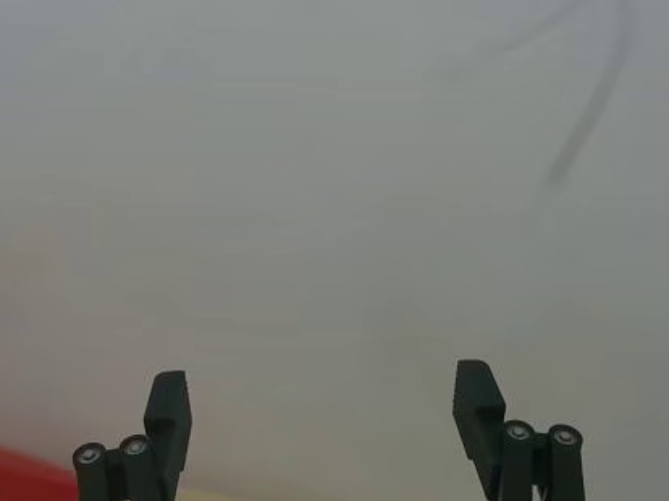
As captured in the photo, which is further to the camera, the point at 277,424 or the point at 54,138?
the point at 277,424

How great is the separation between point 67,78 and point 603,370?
33.1 cm

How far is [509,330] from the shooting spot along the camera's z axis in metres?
0.354

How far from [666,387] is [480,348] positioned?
94 millimetres

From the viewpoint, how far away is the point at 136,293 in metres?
0.405

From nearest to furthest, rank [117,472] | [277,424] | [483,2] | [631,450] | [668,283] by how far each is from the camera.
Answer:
[117,472] < [483,2] < [668,283] < [631,450] < [277,424]

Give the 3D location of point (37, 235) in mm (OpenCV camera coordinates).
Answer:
(-193, -10, 401)

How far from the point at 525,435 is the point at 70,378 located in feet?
1.225

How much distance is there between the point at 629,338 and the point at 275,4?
0.242m

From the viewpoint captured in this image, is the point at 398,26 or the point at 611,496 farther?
the point at 611,496

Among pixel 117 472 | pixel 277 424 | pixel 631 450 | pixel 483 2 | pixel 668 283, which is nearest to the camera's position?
pixel 117 472

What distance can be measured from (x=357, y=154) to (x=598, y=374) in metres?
0.174

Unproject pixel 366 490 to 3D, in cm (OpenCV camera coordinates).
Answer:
(2.1, 16.4, 43.6)

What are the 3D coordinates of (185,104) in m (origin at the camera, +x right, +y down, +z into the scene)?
(-0.080, -0.078, 0.334)

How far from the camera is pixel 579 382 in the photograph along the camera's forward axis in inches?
13.89

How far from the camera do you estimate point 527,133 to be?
0.299 metres

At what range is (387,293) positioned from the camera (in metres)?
0.368

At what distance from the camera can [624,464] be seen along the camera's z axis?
36.4 centimetres

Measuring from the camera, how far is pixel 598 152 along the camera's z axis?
0.296m

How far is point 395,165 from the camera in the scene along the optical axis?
325 millimetres

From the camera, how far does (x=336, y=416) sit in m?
0.415

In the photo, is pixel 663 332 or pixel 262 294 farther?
pixel 262 294
